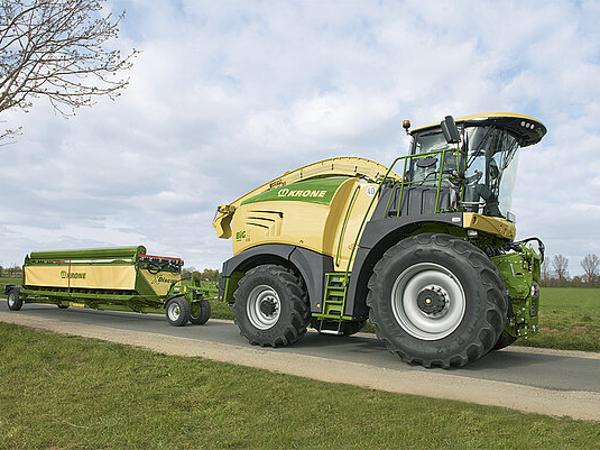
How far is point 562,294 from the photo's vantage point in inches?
1829

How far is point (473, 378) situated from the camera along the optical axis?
20.4 feet

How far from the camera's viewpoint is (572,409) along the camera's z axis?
4.87 meters

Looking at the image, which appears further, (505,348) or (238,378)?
(505,348)

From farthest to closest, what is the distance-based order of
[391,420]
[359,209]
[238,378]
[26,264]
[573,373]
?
1. [26,264]
2. [359,209]
3. [573,373]
4. [238,378]
5. [391,420]

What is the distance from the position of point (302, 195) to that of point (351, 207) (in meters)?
1.00

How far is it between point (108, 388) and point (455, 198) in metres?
5.49

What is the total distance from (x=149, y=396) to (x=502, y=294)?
4.59 m

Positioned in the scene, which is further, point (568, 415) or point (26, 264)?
point (26, 264)

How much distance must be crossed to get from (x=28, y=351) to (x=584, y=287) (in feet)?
231

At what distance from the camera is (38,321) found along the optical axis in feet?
39.5

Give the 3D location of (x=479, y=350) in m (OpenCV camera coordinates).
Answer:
(2.38, 1.67, 6.35)

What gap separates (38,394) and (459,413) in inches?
170

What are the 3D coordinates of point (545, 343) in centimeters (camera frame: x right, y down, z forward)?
(496, 241, 971)

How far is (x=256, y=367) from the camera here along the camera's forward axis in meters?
6.55

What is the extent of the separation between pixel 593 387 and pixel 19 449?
244 inches

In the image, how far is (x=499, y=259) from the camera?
7242mm

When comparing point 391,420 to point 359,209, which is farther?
point 359,209

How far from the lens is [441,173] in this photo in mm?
7232

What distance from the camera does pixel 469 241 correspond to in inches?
282

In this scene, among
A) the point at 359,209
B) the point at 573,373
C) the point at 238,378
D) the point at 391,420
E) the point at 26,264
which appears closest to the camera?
the point at 391,420

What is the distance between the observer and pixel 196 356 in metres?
7.22

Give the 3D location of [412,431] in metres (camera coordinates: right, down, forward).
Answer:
(0.93, 1.71, 3.95)
